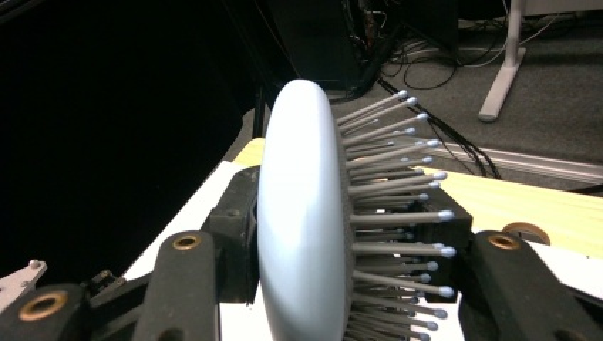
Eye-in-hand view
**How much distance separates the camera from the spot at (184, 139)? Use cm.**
130.3

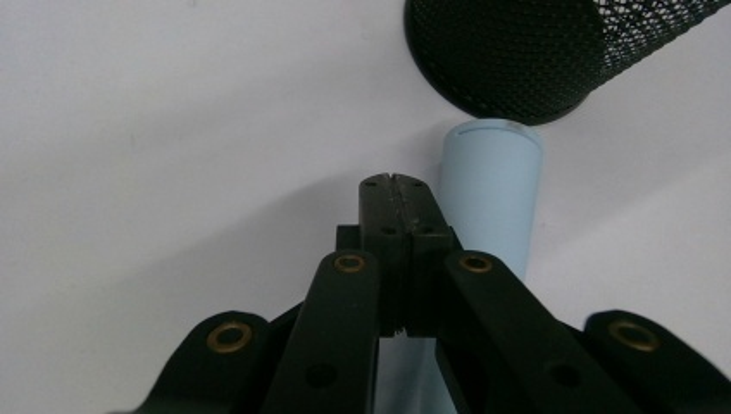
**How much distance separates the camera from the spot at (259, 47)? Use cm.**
13.4

